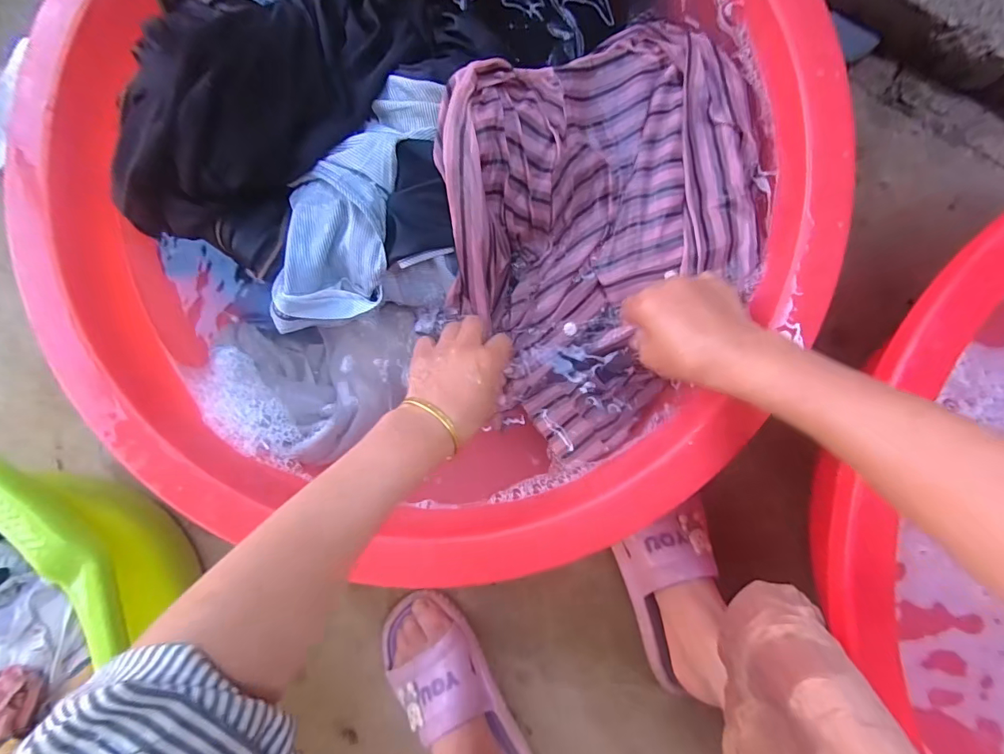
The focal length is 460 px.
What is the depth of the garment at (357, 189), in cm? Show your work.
Edge pixels: (392, 76), (310, 327)
Real size ~ 22.1 cm
Size in the image = sqrt((392 - 310)**2 + (327 - 76)**2) = 264 px
Distance from the camera = focal length * real size / size in the image = 460 * 22.1 / 264 = 38.5 cm
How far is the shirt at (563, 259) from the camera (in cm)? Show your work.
Edge pixels: (605, 41), (605, 457)
Real size ~ 35.1 cm
Size in the image = 457 - 41 = 416 px
Distance from the camera = focal length * real size / size in the image = 460 * 35.1 / 416 = 38.8 cm
